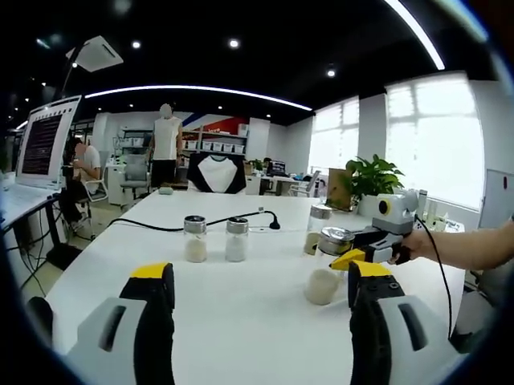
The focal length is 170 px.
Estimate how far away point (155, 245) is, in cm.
32.3
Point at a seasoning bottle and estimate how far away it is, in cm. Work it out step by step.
Position in the image: (236, 248)
Opposite edges: (226, 239), (247, 239)
Size in the image = 247 − 226 = 21 px
Physical size ≈ 4.2 cm
Distance from the camera = focal length × physical size ÷ size in the image = 170 × 4.2 ÷ 21 = 34.0 cm
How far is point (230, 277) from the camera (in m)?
0.27
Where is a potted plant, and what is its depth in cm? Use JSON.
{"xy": [373, 178], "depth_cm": 77.2}
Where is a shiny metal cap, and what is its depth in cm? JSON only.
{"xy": [336, 241], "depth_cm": 20.3}
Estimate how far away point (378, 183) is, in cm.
75.3
